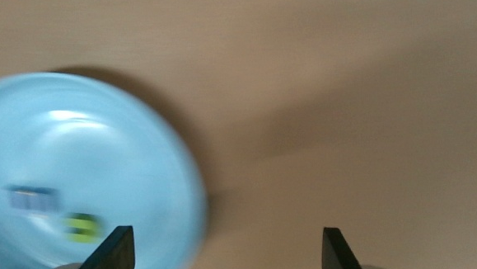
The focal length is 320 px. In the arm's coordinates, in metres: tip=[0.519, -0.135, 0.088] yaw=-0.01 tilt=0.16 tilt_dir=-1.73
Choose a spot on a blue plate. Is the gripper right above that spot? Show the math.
Blue plate: at (88, 146)
Going straight down, the gripper lands at: (238, 172)
Gap right in the image ≈ -0.117 m
Gap up in the image ≈ 0.024 m
Image right, in the arm's axes = (cos(yaw), sin(yaw)) = (cos(-0.01), sin(-0.01)) = (1.000, -0.010)
Image up, in the arm's axes = (-sin(yaw), cos(yaw)) = (0.010, 1.000)
Move = gap right × image right + gap up × image up = -0.117 × (1.000, -0.010) + 0.024 × (0.010, 1.000) = (-0.117, 0.025) m
Goal = tip + move = (0.519, -0.135) + (-0.117, 0.025) = (0.402, -0.110) m
Distance to move = √((-0.117)² + 0.025²) = 0.120 m
Lined up (within 0.02 m)? 0.120 ≥ 0.02, so no
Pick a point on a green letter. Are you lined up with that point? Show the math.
Green letter: at (81, 226)
Going straight down, the gripper lands at: (238, 172)
Gap right in the image ≈ -0.130 m
Gap up in the image ≈ -0.043 m
Image right, in the arm's axes = (cos(yaw), sin(yaw)) = (cos(-0.01), sin(-0.01)) = (1.000, -0.010)
Image up, in the arm's axes = (-sin(yaw), cos(yaw)) = (0.010, 1.000)
Move = gap right × image right + gap up × image up = -0.130 × (1.000, -0.010) + (-0.043) × (0.010, 1.000) = (-0.130, -0.042) m
Goal = tip + move = (0.519, -0.135) + (-0.130, -0.042) = (0.389, -0.177) m
Distance to move = √((-0.130)² + (-0.042)²) = 0.137 m
Lined up (within 0.02 m)? 0.137 ≥ 0.02, so no
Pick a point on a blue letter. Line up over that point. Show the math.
Blue letter: at (34, 197)
Going straight down, the gripper lands at: (238, 172)
Gap right in the image ≈ -0.168 m
Gap up in the image ≈ -0.019 m
Image right, in the arm's axes = (cos(yaw), sin(yaw)) = (cos(-0.01), sin(-0.01)) = (1.000, -0.010)
Image up, in the arm's axes = (-sin(yaw), cos(yaw)) = (0.010, 1.000)
Move = gap right × image right + gap up × image up = -0.168 × (1.000, -0.010) + (-0.019) × (0.010, 1.000) = (-0.168, -0.017) m
Goal = tip + move = (0.519, -0.135) + (-0.168, -0.017) = (0.351, -0.152) m
Distance to move = √((-0.168)² + (-0.017)²) = 0.169 m
Already lined up (within 0.02 m)? 0.169 ≥ 0.02, so no
